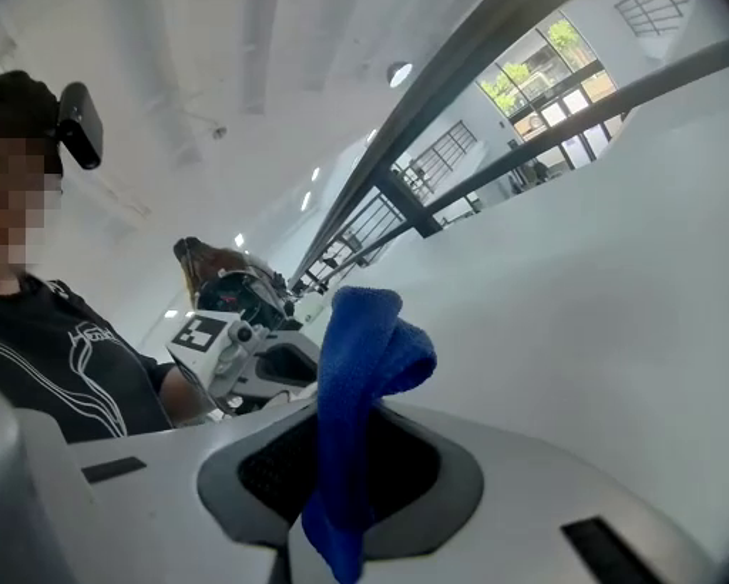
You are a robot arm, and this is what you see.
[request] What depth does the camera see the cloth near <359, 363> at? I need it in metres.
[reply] 0.094
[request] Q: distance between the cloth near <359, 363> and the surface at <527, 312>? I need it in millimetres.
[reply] 169
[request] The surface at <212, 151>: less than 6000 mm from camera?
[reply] Yes.
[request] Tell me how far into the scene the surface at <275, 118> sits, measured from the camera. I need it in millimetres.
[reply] 3255
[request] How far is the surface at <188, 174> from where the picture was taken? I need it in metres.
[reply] 2.662
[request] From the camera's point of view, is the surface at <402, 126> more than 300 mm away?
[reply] Yes.
